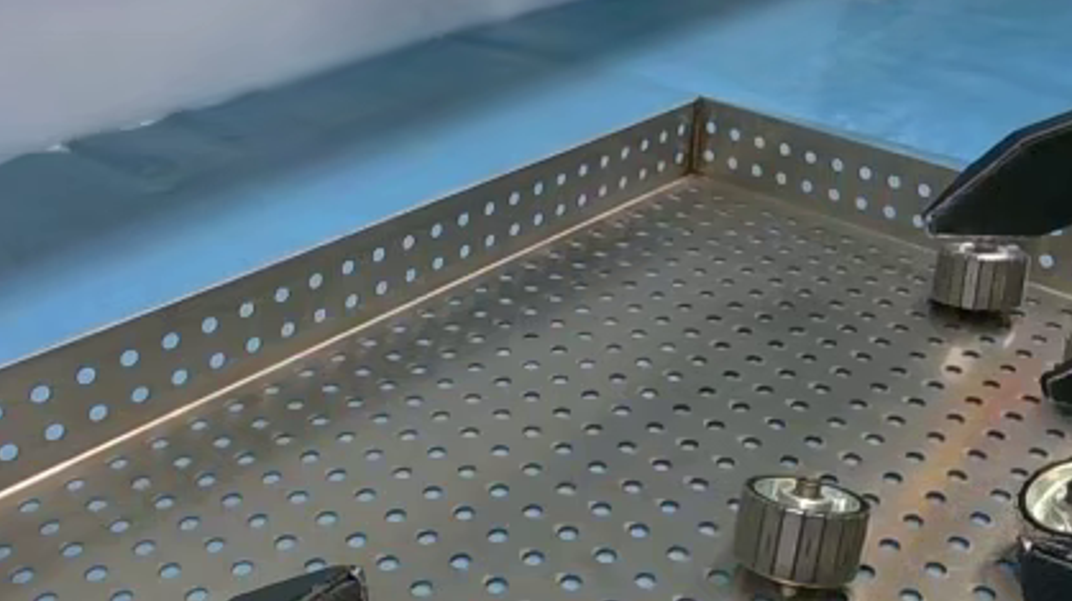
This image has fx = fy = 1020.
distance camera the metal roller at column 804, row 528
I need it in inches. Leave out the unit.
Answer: 10.2
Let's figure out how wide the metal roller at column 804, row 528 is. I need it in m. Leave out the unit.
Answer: 0.032
